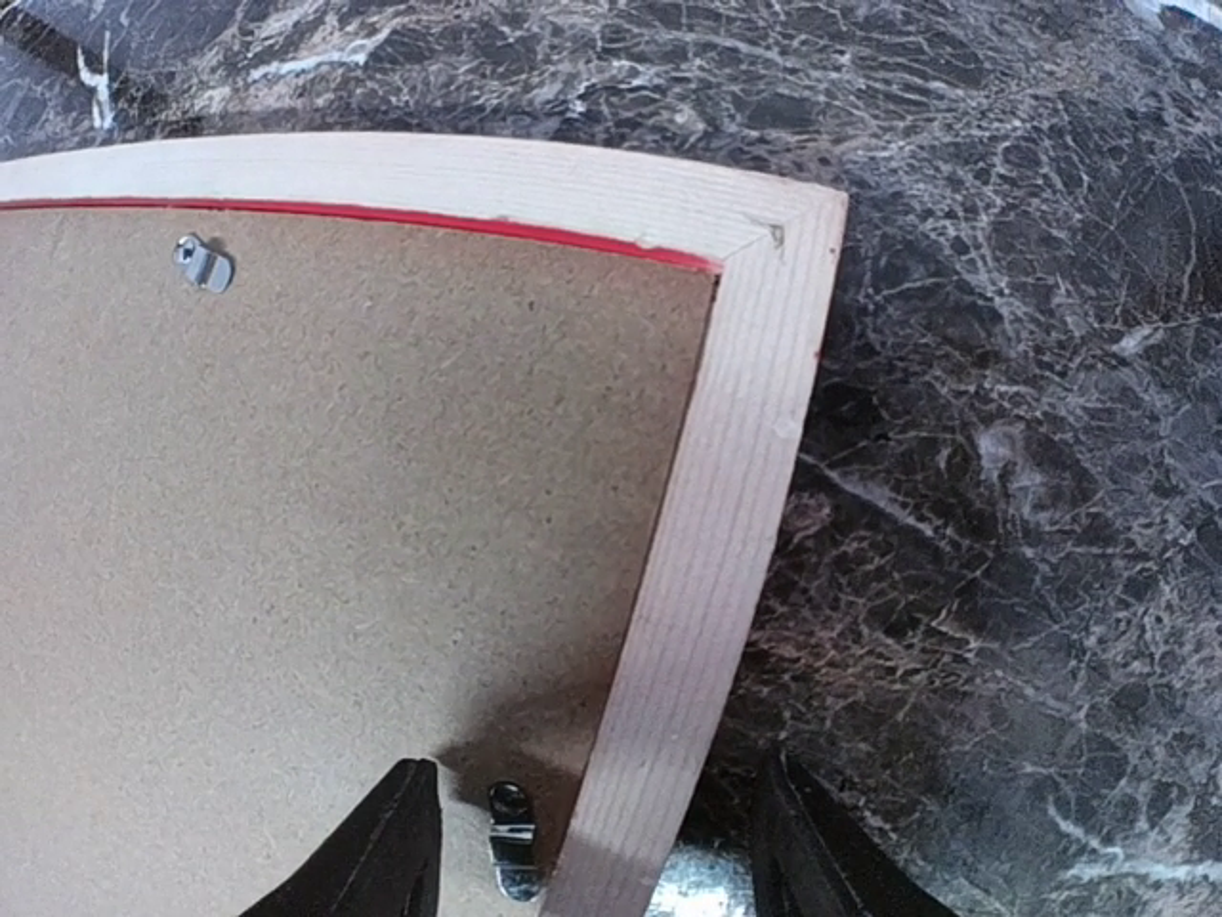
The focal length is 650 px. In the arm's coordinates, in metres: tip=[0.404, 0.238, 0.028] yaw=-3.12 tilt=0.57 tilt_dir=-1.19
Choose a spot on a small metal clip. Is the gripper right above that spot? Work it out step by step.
Small metal clip: pixel (201, 266)
Going straight down, the gripper lands at: (596, 791)
Offset right in the picture ≈ -0.088 m
Offset up in the picture ≈ 0.097 m
Picture right, in the arm's axes = (cos(yaw), sin(yaw)) = (cos(-3.12), sin(-3.12)) = (-1.000, -0.022)
Picture up, in the arm's axes = (-sin(yaw), cos(yaw)) = (0.022, -1.000)
Move = offset right * picture right + offset up * picture up = -0.088 * (-1.000, -0.022) + 0.097 * (0.022, -1.000) = (0.090, -0.095) m
New position = tip + move = (0.404, 0.238) + (0.090, -0.095) = (0.494, 0.143) m
Length of the move = sqrt(0.090^2 + (-0.095)^2) = 0.131 m
Lined up (within 0.02 m)? 0.131 >= 0.02, so no
